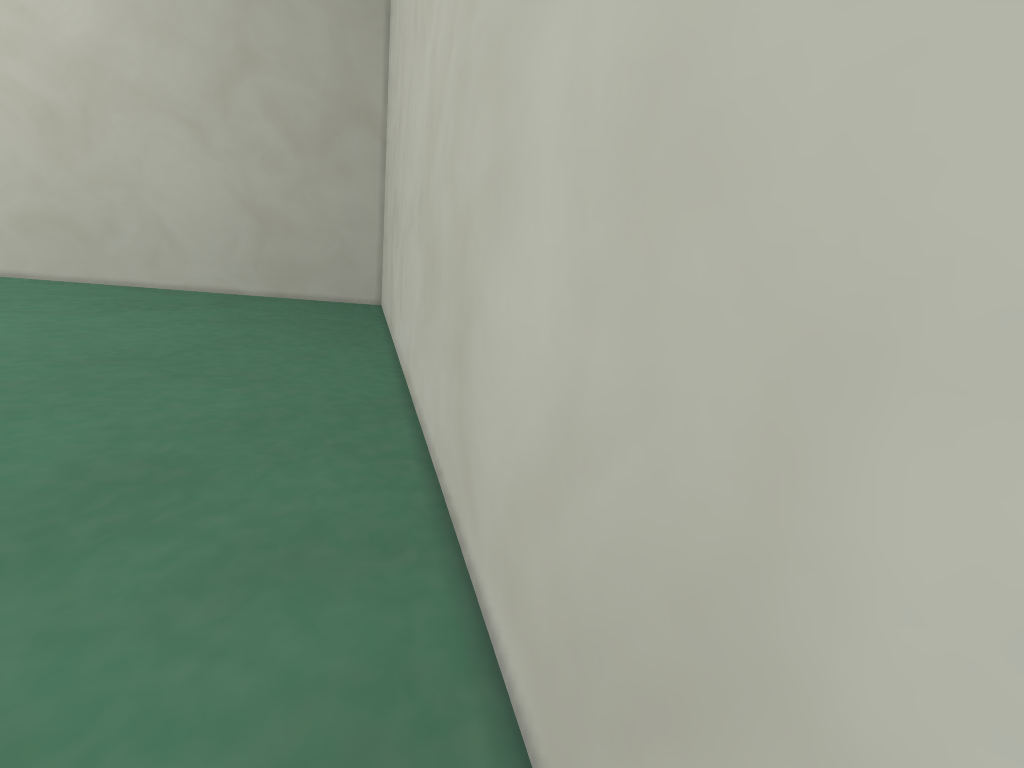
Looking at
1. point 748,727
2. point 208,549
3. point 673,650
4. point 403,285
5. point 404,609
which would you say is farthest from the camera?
point 403,285

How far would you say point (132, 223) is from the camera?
261.4 cm

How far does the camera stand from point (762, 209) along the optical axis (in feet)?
0.564

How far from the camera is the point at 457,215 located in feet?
2.357

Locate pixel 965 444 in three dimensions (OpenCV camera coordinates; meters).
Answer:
(0.121, 0.016, 0.113)

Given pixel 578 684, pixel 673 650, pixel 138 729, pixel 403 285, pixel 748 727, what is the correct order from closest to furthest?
1. pixel 748 727
2. pixel 673 650
3. pixel 578 684
4. pixel 138 729
5. pixel 403 285

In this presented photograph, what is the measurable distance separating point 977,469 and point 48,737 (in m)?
0.637

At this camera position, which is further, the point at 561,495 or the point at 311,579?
the point at 311,579

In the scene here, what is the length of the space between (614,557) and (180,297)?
310.0cm

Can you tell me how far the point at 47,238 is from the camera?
98.88 inches

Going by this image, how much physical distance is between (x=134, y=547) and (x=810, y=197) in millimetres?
808

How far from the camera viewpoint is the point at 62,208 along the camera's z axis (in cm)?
249.4

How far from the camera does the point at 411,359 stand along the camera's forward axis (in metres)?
1.315

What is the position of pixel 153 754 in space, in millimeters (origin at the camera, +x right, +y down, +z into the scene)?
(-302, 312, 359)

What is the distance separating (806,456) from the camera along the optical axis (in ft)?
0.504

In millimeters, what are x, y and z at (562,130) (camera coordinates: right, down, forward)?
(41, -206, 346)

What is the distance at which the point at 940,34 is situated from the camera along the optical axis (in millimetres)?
120

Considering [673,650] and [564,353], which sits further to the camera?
[564,353]

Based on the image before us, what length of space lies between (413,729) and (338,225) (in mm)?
3145

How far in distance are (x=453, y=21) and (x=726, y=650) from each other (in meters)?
0.997

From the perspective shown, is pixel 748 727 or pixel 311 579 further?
pixel 311 579

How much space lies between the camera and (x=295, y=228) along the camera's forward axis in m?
2.895

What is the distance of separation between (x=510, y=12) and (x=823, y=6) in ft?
1.450
